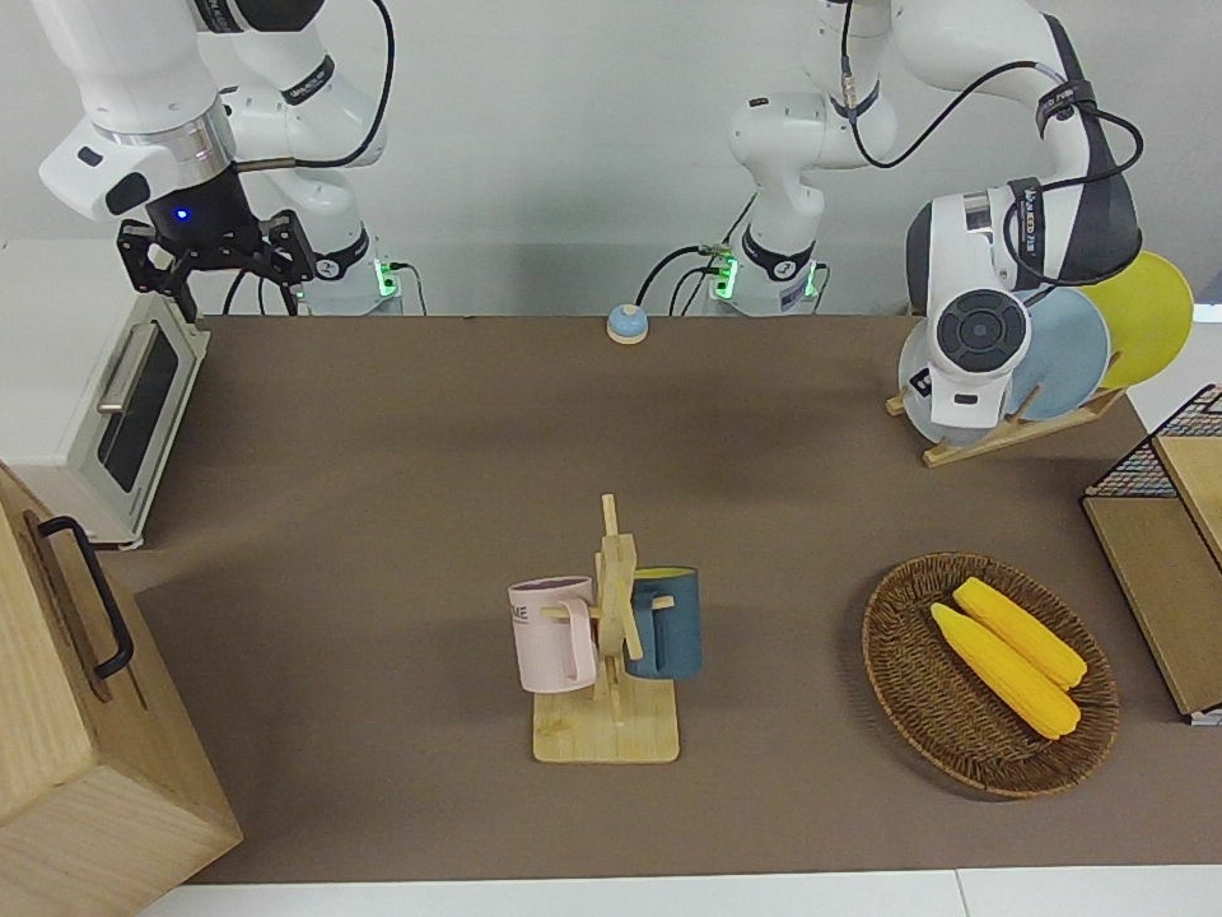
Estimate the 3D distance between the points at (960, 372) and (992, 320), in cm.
5.5
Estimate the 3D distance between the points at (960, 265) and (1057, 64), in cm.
20.4
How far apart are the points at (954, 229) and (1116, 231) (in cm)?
12.4
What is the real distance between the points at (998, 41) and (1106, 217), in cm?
19.8
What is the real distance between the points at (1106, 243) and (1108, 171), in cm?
6.4
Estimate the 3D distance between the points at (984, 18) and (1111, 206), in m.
0.216
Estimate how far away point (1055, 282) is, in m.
0.701
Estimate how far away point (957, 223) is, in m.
0.701
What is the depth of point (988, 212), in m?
0.692
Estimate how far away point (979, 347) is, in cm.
67.3
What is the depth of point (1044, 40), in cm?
70.1
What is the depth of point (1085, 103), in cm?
68.5
